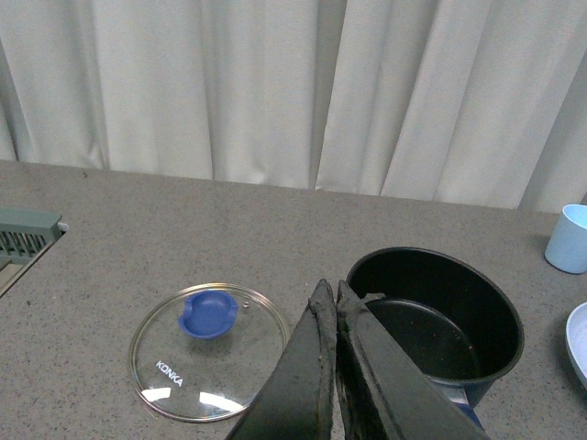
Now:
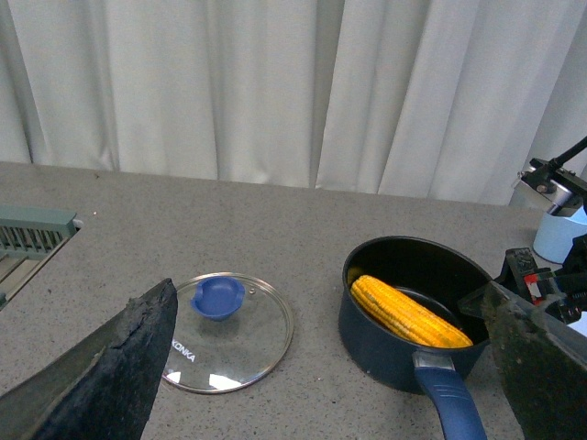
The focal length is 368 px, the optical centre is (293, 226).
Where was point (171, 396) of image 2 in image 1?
[155, 425]
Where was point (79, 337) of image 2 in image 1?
[58, 356]
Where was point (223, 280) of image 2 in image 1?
[214, 294]
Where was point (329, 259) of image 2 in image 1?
[329, 268]
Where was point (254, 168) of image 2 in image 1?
[251, 167]
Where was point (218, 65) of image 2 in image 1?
[213, 59]
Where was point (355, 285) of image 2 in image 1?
hidden
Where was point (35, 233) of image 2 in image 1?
[18, 236]
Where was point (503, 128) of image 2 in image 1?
[515, 128]
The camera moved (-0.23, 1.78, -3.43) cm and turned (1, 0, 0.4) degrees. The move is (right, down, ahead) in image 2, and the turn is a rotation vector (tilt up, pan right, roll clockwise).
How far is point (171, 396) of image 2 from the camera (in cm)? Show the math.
Match in image 1: (155, 425)
Lens distortion: small
Without the rotation = (155, 425) rotated by (-1, 0, -0.4) degrees = (155, 434)
Disparity in y = 434 − 396 = 38 px
Pixels from centre = 434 − 226 = 208 px
Depth = (focal length × move down − pixels from centre × move ahead) ÷ disparity = (368 × 1.78 − 208 × (-3.43)) ÷ 38 = (655.04 − (-713.44)) ÷ 38 = 1368.48 ÷ 38 = 36.0 cm
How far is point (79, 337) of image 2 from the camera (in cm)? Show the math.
Match in image 1: (58, 356)
Lens distortion: small
Without the rotation = (58, 356) rotated by (-1, 0, -0.4) degrees = (57, 365)
Disparity in y = 365 − 337 = 28 px
Pixels from centre = 365 − 226 = 139 px
Depth = (focal length × move down − pixels from centre × move ahead) ÷ disparity = (368 × 1.78 − 139 × (-3.43)) ÷ 28 = (655.04 − (-476.77)) ÷ 28 = 1131.81 ÷ 28 = 40.4 cm
